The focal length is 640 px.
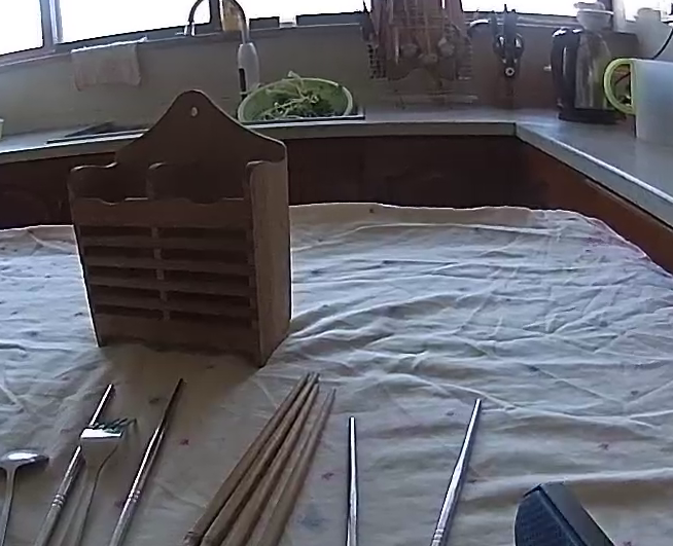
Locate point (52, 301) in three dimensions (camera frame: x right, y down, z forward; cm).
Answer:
(-26.6, 2.6, 55.5)

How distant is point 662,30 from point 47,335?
1825 millimetres

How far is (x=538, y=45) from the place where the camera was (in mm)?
1730

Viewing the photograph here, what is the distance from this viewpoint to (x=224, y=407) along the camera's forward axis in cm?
38.1

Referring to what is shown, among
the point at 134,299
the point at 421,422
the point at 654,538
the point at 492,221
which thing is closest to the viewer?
the point at 654,538

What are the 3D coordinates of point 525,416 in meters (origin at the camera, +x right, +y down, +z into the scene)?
(0.113, 0.083, 0.355)

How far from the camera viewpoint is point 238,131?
1.484 feet

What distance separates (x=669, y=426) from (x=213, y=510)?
0.264 metres

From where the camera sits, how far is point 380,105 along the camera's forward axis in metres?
1.757

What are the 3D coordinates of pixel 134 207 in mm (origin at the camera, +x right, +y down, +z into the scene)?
(-138, -46, 420)

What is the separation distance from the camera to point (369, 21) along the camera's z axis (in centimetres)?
168.8

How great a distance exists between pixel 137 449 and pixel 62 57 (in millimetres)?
1938

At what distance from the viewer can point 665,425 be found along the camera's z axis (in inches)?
13.18

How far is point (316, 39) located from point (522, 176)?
0.851 m

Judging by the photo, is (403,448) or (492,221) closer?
(403,448)

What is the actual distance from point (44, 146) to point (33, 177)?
85 mm

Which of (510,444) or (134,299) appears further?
(134,299)

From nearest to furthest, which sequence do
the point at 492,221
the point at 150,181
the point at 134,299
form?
the point at 150,181 < the point at 134,299 < the point at 492,221

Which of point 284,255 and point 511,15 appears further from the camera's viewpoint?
point 511,15

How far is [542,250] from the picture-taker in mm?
648

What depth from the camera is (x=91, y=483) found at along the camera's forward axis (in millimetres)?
301

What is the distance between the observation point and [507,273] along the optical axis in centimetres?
58.9

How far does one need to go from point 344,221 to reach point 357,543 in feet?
1.576
